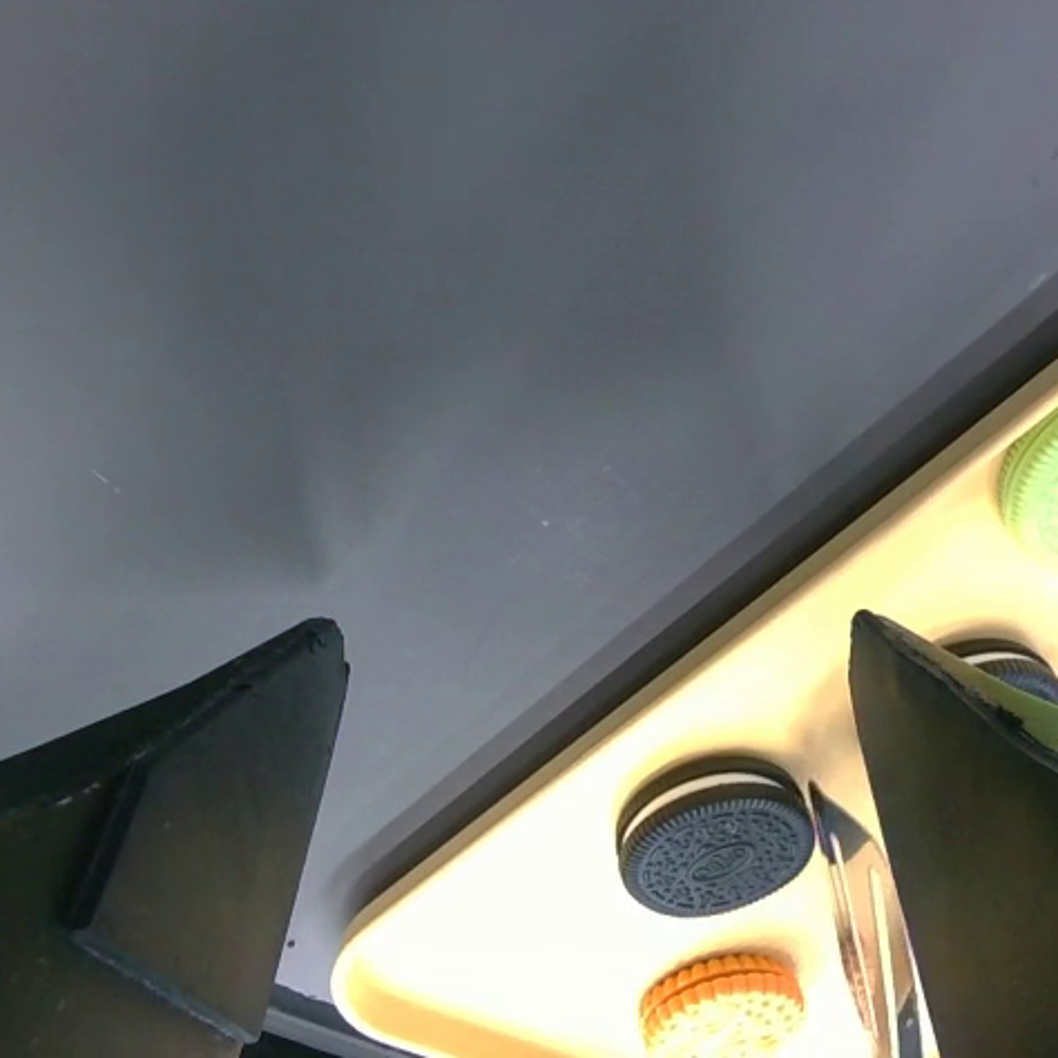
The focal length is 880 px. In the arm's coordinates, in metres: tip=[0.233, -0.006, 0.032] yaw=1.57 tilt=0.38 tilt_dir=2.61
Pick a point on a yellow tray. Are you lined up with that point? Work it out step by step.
Yellow tray: pixel (514, 947)
Going straight down, the gripper lands at: (572, 568)
Error right in the picture ≈ -0.018 m
Error up in the picture ≈ -0.118 m
Picture right, in the arm's axes = (cos(yaw), sin(yaw)) = (cos(1.57), sin(1.57)) = (0.001, 1.000)
Picture up, in the arm's axes = (-sin(yaw), cos(yaw)) = (-1.000, 0.001)
Move = error right · picture right + error up · picture up = -0.018 · (0.001, 1.000) + (-0.118) · (-1.000, 0.001) = (0.118, -0.018) m
New position = tip + move = (0.233, -0.006) + (0.118, -0.018) = (0.351, -0.024) m
Length of the move = √(0.118² + (-0.018)²) = 0.119 m
Lined up (within 0.02 m)? 0.119 ≥ 0.02, so no
